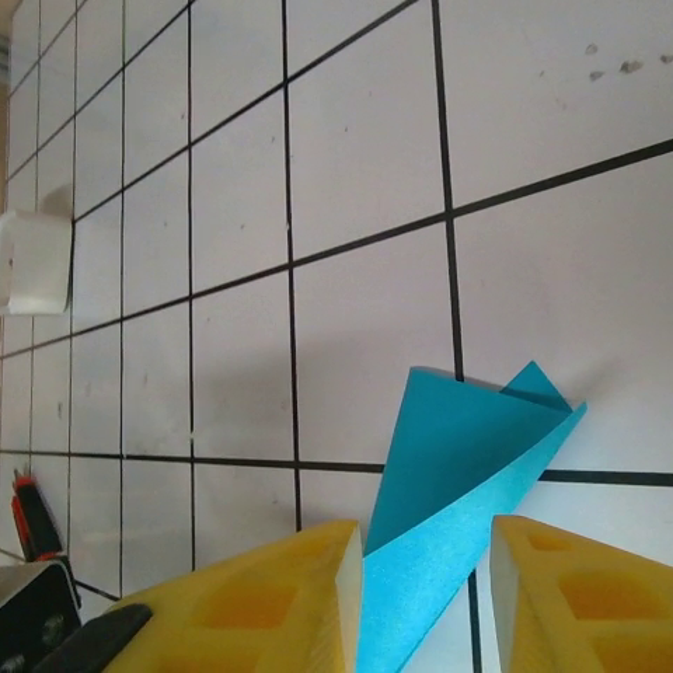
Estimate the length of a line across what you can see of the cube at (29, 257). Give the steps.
Actual size: about 8.4 cm
Opposite edges: (28, 315), (31, 214)
Size in pixels = sqrt((31 - 28)^2 + (315 - 214)^2) = 101 px
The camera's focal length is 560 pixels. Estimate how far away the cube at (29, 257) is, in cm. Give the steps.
Depth = focal length * actual size / size in pixels = 560 * 8.4 / 101 = 46.6 cm
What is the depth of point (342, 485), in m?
0.25
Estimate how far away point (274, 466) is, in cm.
28.3
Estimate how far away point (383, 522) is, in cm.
23.0
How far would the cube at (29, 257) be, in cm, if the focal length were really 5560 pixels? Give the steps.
Depth = focal length * actual size / size in pixels = 5560 * 8.4 / 101 = 462.4 cm
